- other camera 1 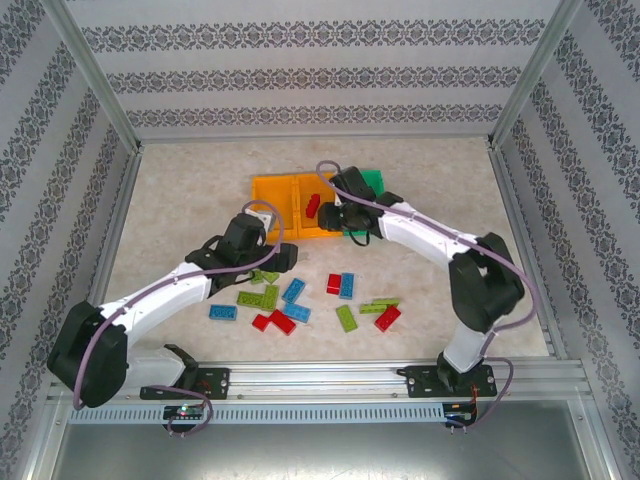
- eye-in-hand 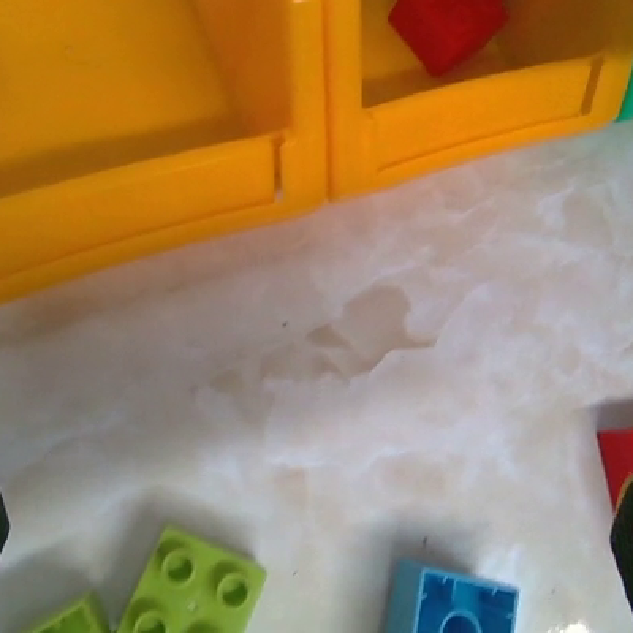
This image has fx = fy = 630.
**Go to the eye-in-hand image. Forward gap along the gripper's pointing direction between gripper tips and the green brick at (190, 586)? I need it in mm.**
43 mm

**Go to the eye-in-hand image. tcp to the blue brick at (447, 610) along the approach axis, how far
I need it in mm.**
49 mm

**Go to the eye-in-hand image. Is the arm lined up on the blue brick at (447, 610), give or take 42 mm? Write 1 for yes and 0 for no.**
0

